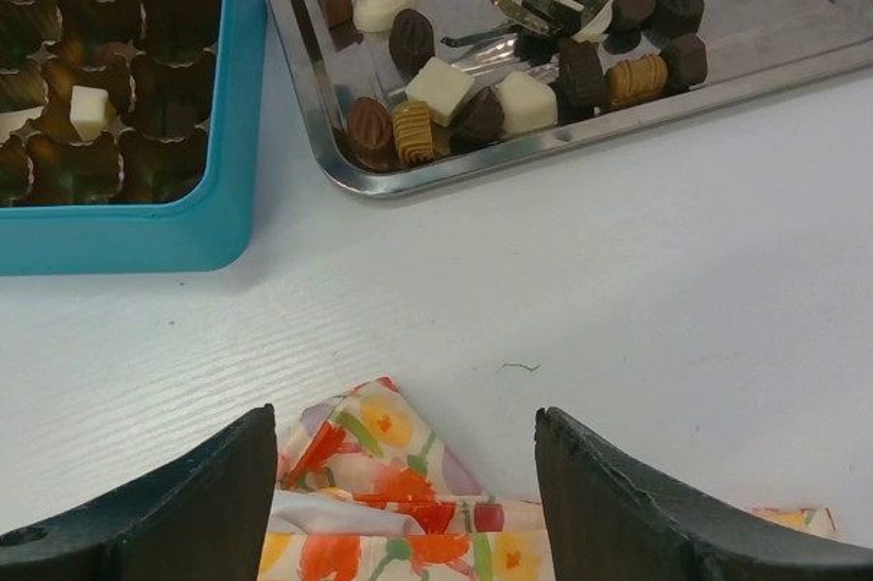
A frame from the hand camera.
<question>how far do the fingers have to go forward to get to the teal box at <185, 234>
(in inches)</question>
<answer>5.3 in</answer>
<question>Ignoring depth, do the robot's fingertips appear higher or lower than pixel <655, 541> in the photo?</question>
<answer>higher</answer>
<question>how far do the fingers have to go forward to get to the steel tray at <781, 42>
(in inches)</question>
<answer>10.6 in</answer>
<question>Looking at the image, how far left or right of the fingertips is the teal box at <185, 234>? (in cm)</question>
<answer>left: 9.9 cm</answer>
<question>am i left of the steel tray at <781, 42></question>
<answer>yes</answer>
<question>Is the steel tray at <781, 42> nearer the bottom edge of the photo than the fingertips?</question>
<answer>no</answer>
